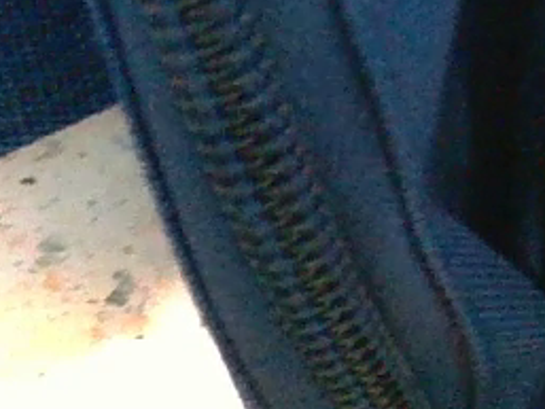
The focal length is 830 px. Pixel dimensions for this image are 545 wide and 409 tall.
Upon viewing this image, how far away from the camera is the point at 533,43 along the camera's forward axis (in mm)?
75

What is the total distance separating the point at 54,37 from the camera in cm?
8.2

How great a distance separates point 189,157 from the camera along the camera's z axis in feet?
0.21

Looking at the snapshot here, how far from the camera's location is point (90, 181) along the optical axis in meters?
0.09

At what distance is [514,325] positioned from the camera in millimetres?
80

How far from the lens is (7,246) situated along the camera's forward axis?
9.1cm

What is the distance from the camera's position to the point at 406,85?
7.0cm

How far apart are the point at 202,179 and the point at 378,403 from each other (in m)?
0.03

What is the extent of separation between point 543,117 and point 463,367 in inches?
1.00

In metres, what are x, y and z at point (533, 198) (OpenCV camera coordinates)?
(0.027, -0.001, 0.084)

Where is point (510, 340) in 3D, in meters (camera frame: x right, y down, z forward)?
(0.024, 0.013, 0.079)

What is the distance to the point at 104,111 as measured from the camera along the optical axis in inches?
3.61

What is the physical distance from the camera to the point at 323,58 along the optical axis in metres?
0.06

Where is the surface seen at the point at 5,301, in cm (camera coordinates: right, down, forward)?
(-2.8, 1.0, 9.3)

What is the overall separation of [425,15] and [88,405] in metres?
0.06
